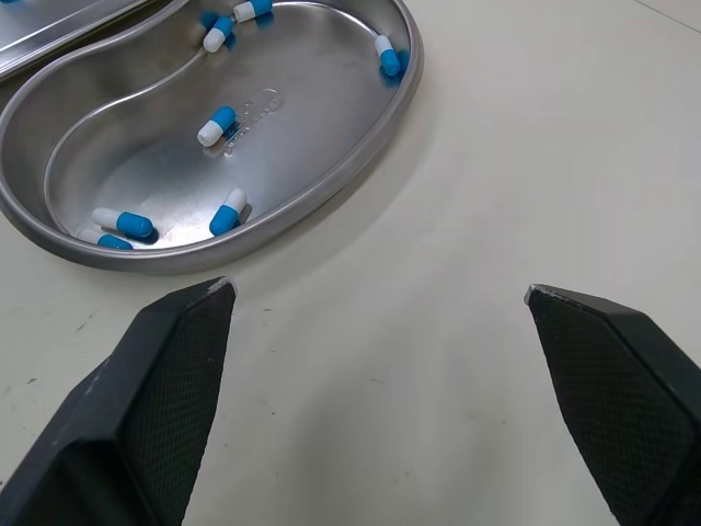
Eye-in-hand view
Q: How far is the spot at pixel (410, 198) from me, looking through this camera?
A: About 17.4 cm.
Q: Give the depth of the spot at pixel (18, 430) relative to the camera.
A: About 13.0 cm.
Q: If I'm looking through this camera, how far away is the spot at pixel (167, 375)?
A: About 6.4 cm.
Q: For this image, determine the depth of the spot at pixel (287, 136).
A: About 18.6 cm.
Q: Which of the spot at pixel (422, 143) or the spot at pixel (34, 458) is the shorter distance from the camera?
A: The spot at pixel (34, 458).
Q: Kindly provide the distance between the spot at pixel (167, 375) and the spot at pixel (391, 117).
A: About 12.8 cm.
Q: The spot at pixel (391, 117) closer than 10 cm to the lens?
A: Nope.
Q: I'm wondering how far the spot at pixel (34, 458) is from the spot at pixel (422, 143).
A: About 17.1 cm.
